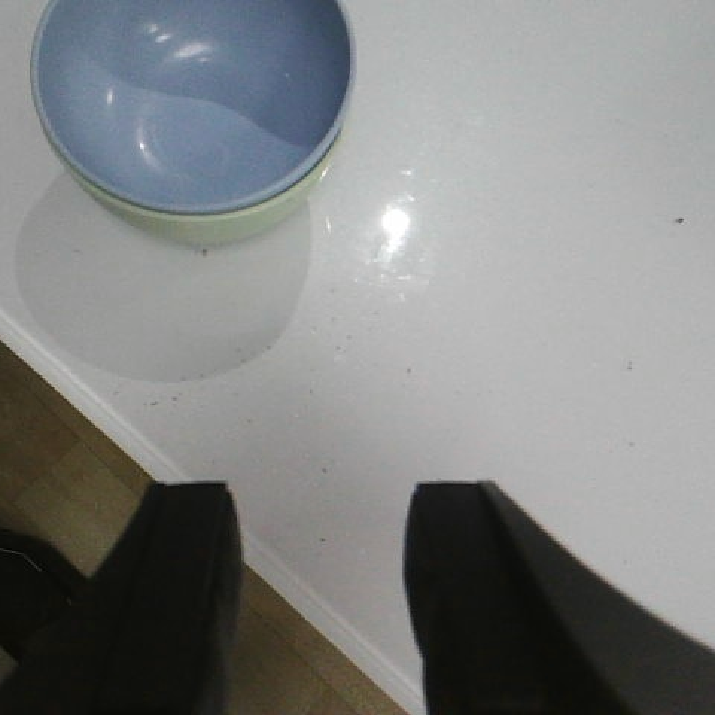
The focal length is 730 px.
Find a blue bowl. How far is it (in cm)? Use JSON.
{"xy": [185, 105], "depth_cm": 37.2}
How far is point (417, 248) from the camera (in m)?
0.368
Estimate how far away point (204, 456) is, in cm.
31.8
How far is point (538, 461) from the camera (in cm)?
32.8
